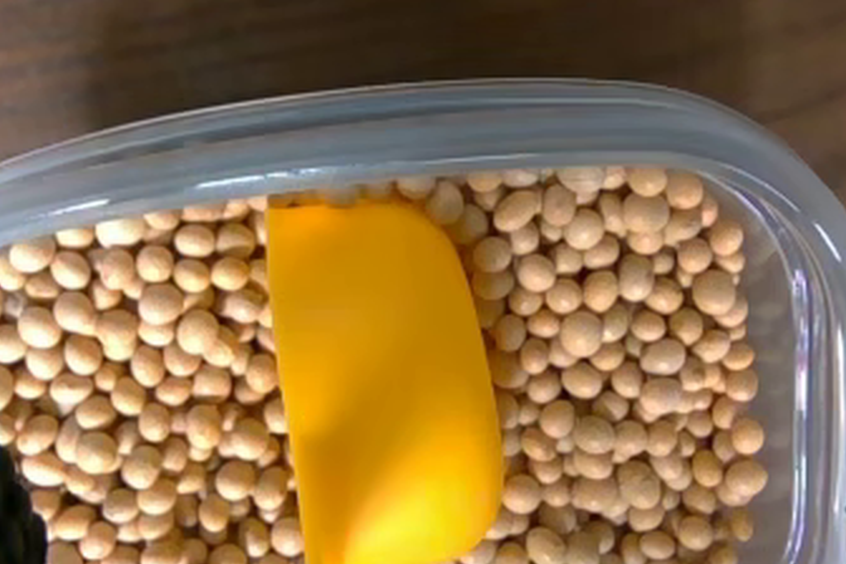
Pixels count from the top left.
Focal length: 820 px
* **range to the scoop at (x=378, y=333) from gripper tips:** 39 mm.
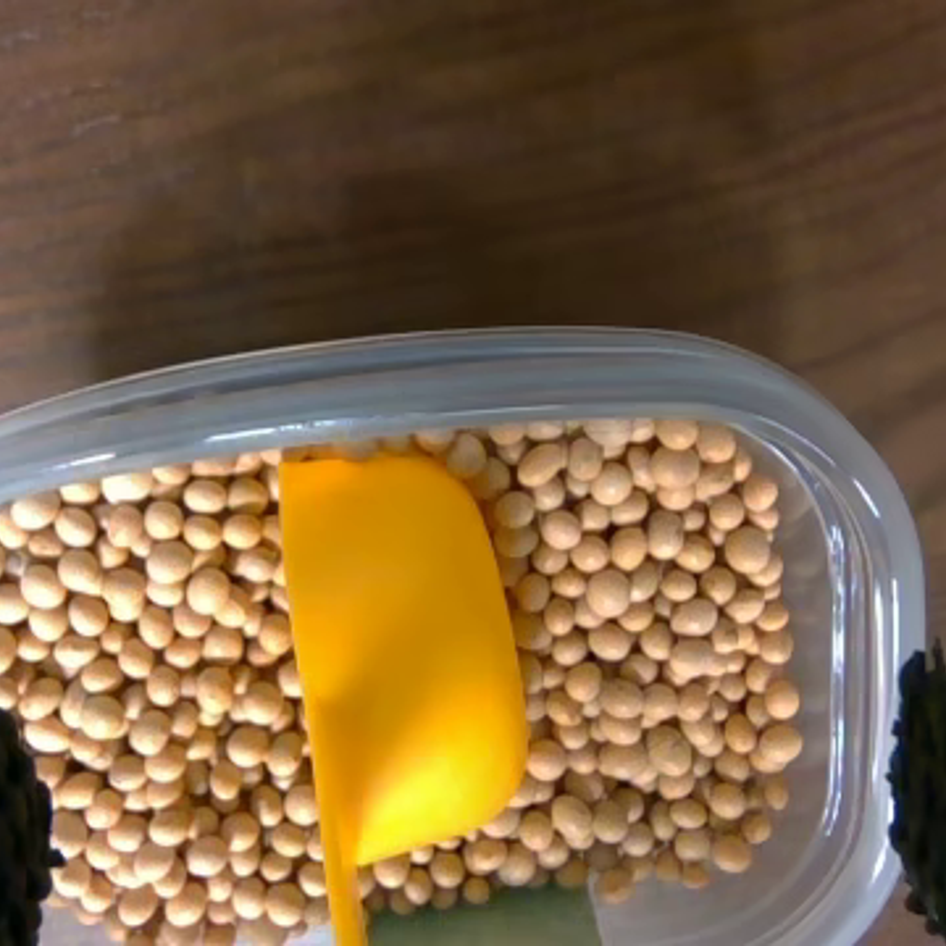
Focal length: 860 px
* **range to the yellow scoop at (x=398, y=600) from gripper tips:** 35 mm.
